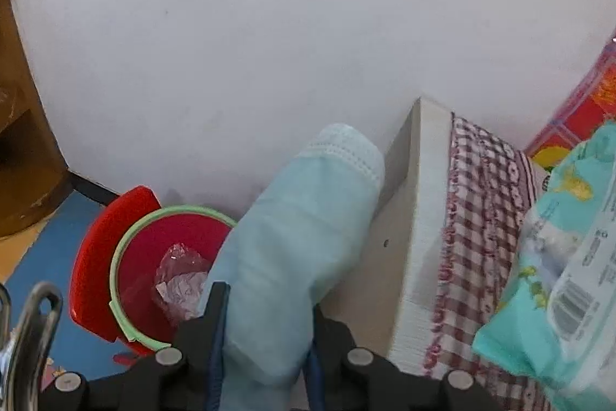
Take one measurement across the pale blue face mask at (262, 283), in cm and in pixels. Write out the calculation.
Physical size: about 3.8 cm
Edge pixels: (214, 262), (315, 306)
Size in the image = sqrt((315 - 214)^2 + (306 - 262)^2) = 110 px
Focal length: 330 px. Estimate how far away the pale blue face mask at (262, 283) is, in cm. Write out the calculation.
Depth = focal length * physical size / size in the image = 330 * 3.8 / 110 = 11.4 cm
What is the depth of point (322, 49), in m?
0.418
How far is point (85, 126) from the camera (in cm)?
78.1
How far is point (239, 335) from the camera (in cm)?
9.6
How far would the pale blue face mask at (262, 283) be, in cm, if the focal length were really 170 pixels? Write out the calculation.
Depth = focal length * physical size / size in the image = 170 * 3.8 / 110 = 5.9 cm
